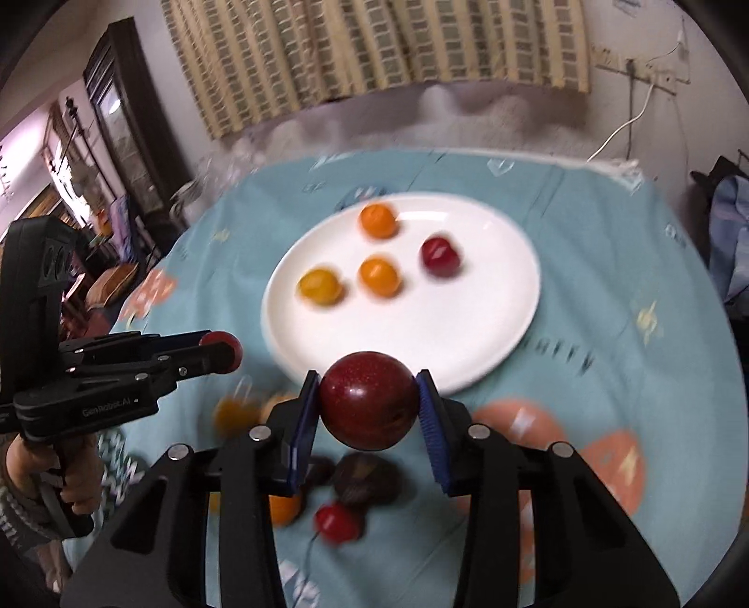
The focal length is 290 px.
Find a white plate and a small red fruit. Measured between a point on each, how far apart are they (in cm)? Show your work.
White plate: at (456, 328), depth ≈ 23.0 cm
Small red fruit: at (440, 258), depth ≈ 24.7 cm
Gap in the image plane ≈ 6.1 cm
Depth gap = 24.7 - 23.0 = 1.7 cm
Straight-line distance = sqrt(gap in the image plane^2 + depth gap^2) = sqrt(6.1^2 + 1.7^2) = 6.3 cm
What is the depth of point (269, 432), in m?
0.072
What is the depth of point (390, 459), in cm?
17.7
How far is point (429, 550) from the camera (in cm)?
12.7
